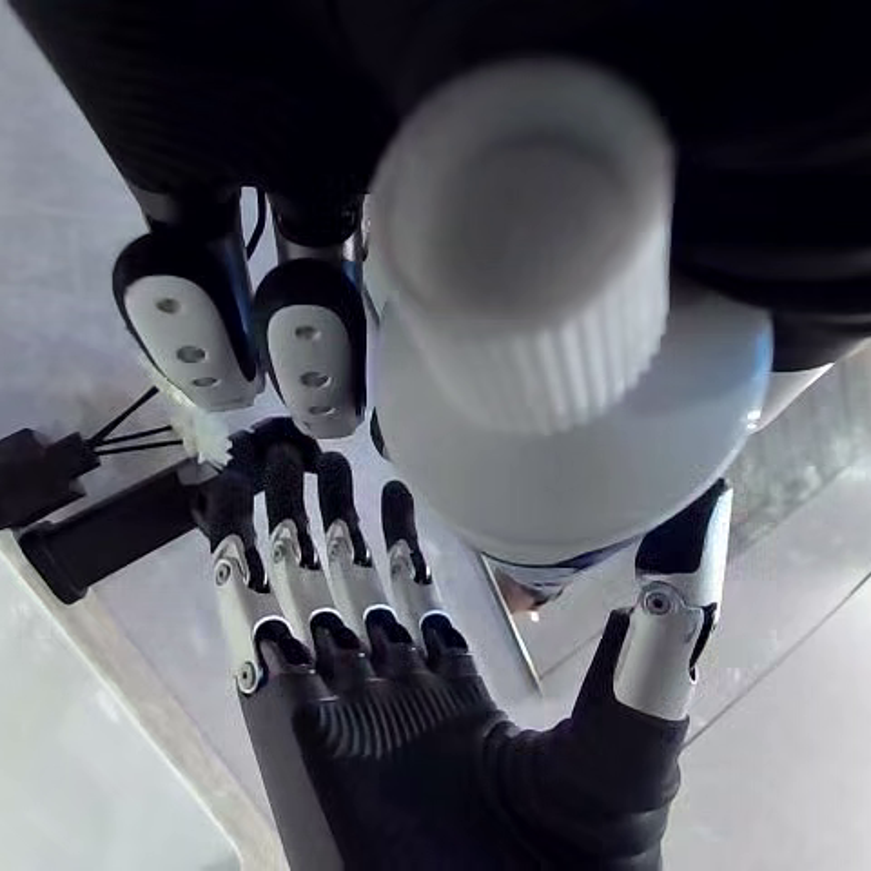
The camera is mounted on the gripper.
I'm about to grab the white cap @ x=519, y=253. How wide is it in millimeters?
~28 millimeters.

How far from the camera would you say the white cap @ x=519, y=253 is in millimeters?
~51 millimeters.

